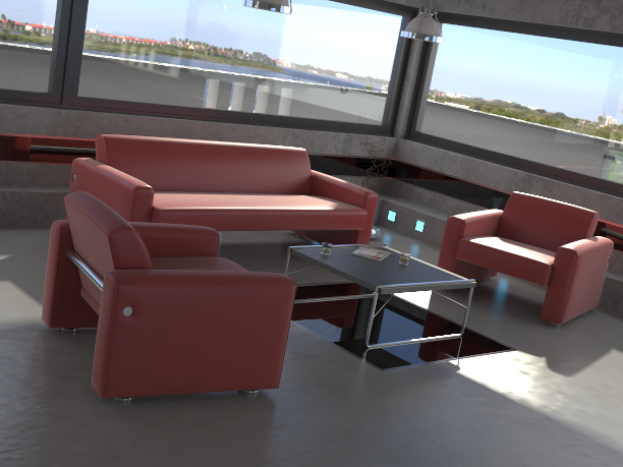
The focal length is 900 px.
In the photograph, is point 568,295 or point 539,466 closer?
point 539,466

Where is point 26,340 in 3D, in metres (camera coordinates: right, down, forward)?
(-1.63, 0.61, 5.10)

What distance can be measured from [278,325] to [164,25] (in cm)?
450

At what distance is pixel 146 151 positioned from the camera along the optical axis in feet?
24.8

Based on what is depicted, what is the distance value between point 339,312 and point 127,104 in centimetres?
307

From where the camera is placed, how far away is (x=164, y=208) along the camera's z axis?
22.3ft

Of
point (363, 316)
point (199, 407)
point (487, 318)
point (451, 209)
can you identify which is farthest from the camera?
point (451, 209)

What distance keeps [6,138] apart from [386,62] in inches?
182

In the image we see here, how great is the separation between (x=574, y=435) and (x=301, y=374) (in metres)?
1.60

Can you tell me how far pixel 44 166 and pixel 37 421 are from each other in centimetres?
413

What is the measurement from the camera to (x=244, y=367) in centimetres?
479

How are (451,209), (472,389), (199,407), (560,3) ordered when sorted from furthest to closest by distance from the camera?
1. (451,209)
2. (560,3)
3. (472,389)
4. (199,407)

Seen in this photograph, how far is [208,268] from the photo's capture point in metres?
5.34

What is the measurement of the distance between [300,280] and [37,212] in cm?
231

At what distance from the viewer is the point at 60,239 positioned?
5127 mm

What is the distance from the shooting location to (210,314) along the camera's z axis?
181 inches

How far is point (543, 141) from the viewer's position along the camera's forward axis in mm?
9421

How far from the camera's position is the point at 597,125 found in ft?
29.4

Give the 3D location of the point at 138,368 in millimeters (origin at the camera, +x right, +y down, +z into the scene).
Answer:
(-861, 676, 4473)

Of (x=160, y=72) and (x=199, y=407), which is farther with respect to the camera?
(x=160, y=72)

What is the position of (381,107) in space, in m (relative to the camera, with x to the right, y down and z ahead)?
(0.81, -1.47, 10.57)

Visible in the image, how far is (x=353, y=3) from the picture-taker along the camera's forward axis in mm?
9790

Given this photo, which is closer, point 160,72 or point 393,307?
point 393,307
